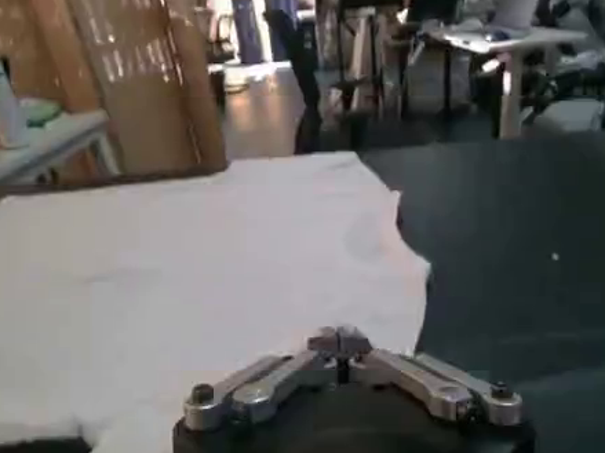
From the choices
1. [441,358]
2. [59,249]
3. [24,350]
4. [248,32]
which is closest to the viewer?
[441,358]

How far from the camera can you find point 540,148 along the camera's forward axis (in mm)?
656

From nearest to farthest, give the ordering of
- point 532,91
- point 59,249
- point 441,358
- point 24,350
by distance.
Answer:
point 441,358
point 24,350
point 59,249
point 532,91

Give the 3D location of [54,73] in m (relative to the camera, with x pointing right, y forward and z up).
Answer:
(-1.363, 2.503, 0.839)

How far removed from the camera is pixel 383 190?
588 millimetres

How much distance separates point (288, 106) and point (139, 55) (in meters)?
2.632

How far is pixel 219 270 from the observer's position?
0.467 metres

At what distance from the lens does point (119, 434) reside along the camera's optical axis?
28.9cm

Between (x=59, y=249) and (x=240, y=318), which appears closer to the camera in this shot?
(x=240, y=318)

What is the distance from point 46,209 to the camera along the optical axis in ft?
2.268

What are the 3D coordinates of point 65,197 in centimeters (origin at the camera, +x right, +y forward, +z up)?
(-38.2, 73.4, 4.6)

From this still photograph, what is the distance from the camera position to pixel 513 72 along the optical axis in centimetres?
164.6

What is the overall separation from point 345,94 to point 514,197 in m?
1.714

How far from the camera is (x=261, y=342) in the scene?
35.7 centimetres

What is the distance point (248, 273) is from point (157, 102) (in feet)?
7.530

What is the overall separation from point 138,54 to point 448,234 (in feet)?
7.621

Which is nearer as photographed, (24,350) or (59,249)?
(24,350)

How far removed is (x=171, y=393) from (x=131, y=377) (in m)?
0.042

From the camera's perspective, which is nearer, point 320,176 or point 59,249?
point 59,249

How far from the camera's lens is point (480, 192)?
21.64 inches

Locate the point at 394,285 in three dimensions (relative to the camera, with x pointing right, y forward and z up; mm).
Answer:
(84, 403, -53)

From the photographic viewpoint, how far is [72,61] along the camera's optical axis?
2.241 m

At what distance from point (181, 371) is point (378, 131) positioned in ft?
5.461
